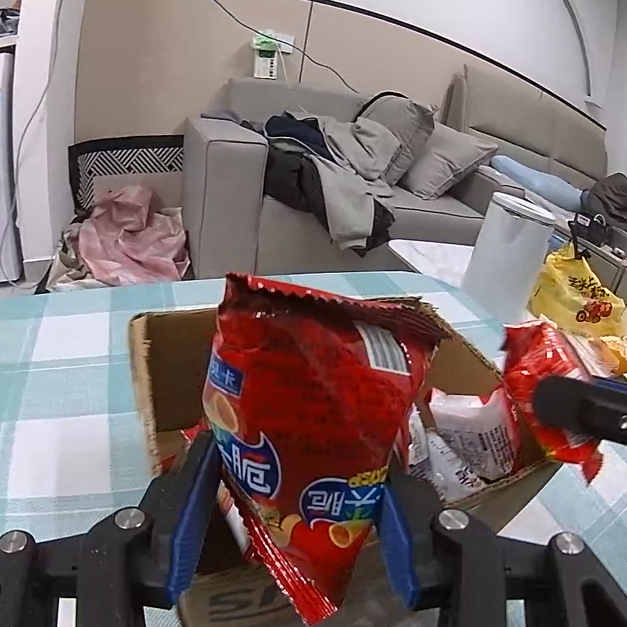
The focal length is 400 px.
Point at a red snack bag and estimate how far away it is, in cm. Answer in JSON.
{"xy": [311, 385], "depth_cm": 8.6}
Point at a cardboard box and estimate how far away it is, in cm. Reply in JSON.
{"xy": [231, 596], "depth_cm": 12.6}
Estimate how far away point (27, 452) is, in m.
0.241
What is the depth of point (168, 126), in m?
1.616
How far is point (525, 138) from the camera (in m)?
2.056
